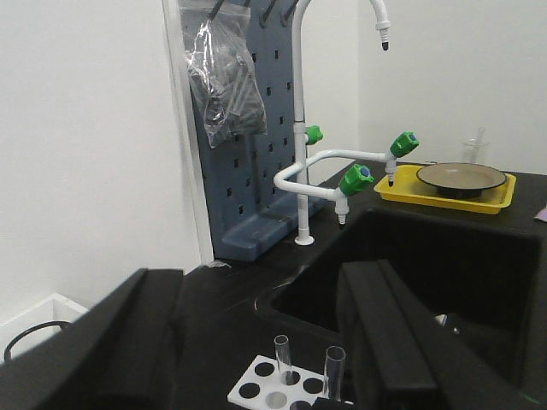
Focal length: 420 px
Which is closest to the camera between the point at (x=246, y=346) and the point at (x=479, y=38)?

the point at (x=246, y=346)

Give me the range from the camera to the point at (x=283, y=96).

about 108.0 centimetres

Depth of the point at (x=33, y=225) from the viewer?

about 62.4 centimetres

Let me know the depth of the point at (x=352, y=19).

about 139.0 centimetres

Distance, the point at (x=352, y=19) to the point at (x=33, y=225)?

about 116.4 centimetres

Find the distance between the point at (x=209, y=221) and the point at (x=242, y=182).

about 12.6 centimetres

